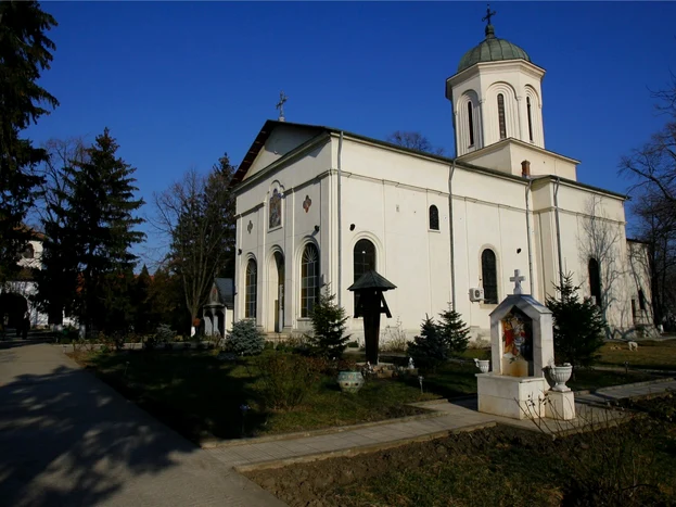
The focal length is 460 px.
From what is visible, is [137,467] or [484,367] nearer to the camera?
[137,467]

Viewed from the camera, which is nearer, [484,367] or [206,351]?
[484,367]

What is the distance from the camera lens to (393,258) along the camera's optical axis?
21.8 meters

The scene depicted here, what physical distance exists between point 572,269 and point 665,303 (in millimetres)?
25056

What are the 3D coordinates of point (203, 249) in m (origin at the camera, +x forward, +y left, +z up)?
(38.10, 11.23, 0.36)

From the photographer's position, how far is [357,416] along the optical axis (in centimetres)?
807

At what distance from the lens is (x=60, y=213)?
1118 inches

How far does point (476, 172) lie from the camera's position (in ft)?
85.7

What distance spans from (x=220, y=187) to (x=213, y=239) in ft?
16.1

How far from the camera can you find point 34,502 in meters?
4.18

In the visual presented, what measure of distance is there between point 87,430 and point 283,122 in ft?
66.9

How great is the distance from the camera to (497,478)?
498 cm

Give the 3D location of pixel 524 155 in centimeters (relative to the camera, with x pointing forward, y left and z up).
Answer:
(2953, -1185, 621)

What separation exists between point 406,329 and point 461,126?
16.7m

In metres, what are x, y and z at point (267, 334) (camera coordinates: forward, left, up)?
(23.16, 3.57, -4.11)

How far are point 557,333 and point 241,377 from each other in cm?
849

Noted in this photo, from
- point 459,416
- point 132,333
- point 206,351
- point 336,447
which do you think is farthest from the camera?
point 132,333

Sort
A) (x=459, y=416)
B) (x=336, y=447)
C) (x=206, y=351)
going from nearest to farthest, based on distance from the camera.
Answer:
(x=336, y=447), (x=459, y=416), (x=206, y=351)

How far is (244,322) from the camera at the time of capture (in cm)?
1797

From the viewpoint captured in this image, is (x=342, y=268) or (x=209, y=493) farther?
(x=342, y=268)

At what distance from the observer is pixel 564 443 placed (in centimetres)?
617

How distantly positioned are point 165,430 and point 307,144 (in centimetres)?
1708

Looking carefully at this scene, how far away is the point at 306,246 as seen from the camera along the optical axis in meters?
22.4
